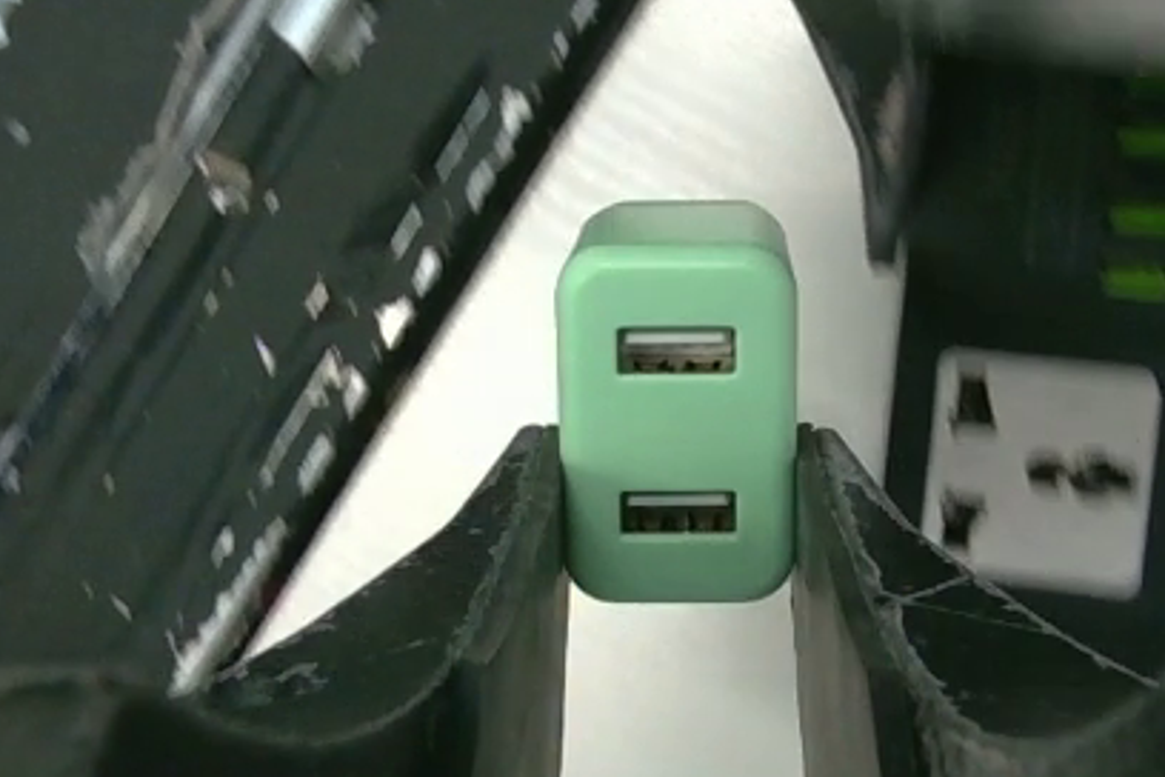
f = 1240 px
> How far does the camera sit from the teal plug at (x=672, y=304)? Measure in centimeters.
~12.9cm
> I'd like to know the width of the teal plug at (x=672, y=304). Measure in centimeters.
~2.5cm
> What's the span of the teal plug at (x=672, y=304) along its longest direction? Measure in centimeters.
~4.4cm
